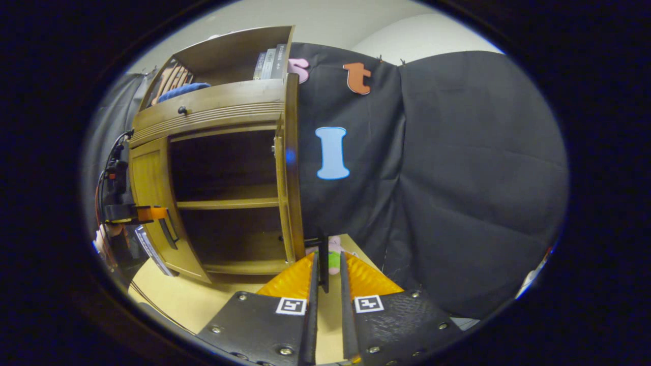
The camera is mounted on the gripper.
Give me the depth of the spot at pixel (428, 81). Give it in cm. Just the number.
Answer:
59.5
Which one is more distant from the lens: the spot at pixel (451, 238) or the spot at pixel (371, 197)?
Answer:
spot at pixel (371, 197)
If you measured from the camera, how much farther would the spot at pixel (433, 203) be than the spot at pixel (233, 206) (cm)? Just the number.
Answer:
39.1
What depth would a depth sensor at the camera report for the spot at pixel (448, 105) (cm)? Just the number.
Answer:
54.8
